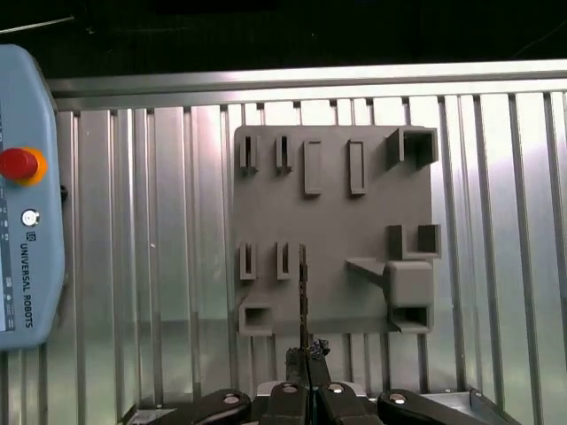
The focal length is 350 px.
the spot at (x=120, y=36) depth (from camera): 1153 mm
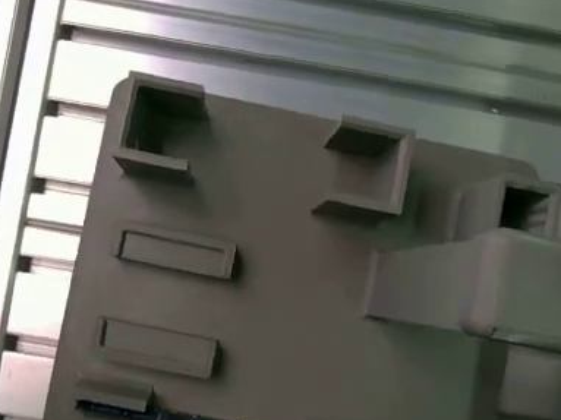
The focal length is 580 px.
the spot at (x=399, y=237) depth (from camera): 292 mm
